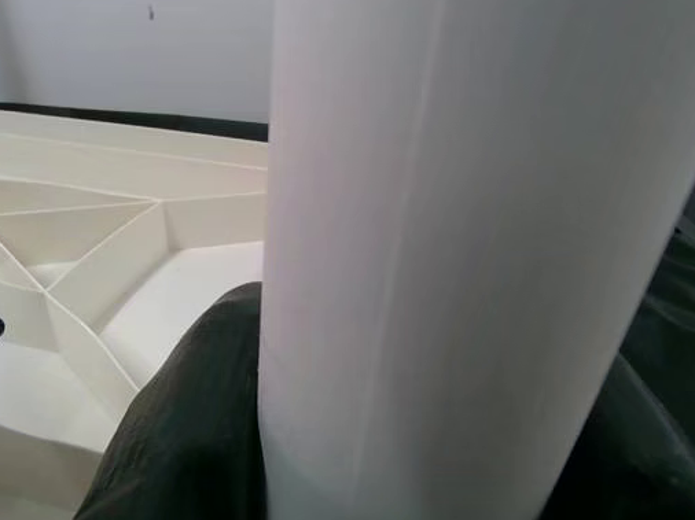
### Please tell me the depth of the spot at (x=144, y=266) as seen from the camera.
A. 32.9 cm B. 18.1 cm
A.

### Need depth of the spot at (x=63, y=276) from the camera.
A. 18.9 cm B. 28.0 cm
B.

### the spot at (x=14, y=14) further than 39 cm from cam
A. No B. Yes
B.

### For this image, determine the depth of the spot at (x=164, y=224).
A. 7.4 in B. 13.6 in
B.

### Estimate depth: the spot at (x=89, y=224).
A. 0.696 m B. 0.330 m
B.

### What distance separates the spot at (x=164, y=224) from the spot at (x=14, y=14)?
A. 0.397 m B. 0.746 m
A.

